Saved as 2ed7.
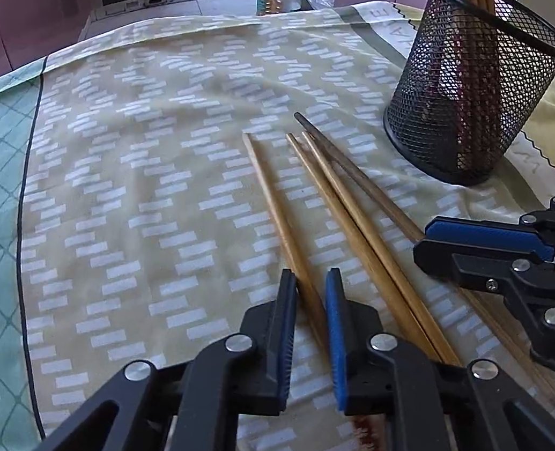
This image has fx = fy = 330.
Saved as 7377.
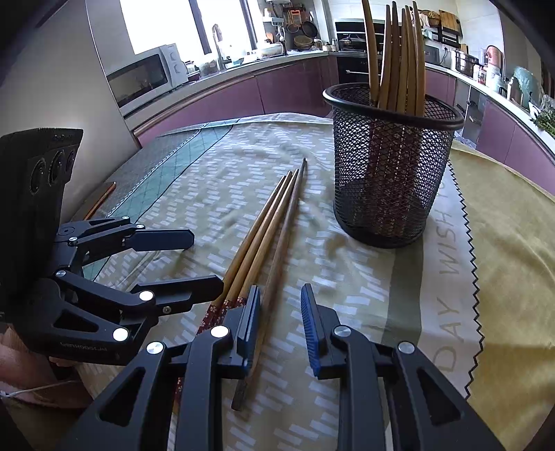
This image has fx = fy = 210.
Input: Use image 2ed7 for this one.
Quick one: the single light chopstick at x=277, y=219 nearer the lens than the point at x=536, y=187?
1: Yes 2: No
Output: 1
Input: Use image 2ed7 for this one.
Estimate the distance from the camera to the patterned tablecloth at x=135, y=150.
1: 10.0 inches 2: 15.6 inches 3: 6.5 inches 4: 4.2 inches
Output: 3
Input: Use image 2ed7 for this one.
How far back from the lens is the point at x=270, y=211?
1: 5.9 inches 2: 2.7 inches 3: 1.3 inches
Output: 1
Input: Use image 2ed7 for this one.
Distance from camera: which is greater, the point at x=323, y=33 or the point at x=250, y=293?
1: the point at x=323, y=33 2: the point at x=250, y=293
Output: 1
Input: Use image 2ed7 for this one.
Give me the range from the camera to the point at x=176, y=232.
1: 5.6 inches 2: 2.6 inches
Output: 1
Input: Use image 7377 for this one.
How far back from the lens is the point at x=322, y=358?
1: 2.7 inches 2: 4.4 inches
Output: 1
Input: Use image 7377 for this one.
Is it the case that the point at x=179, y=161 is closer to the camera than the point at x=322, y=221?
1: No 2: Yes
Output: 1
